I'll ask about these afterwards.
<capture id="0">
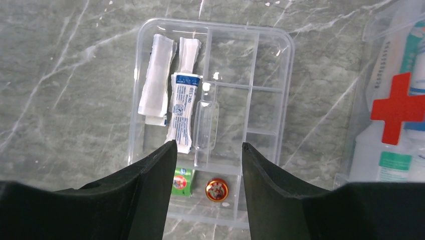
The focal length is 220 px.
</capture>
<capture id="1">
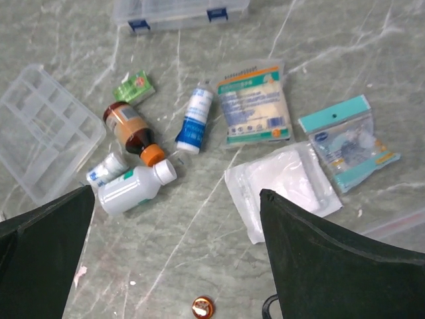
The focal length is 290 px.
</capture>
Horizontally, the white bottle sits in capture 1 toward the left.
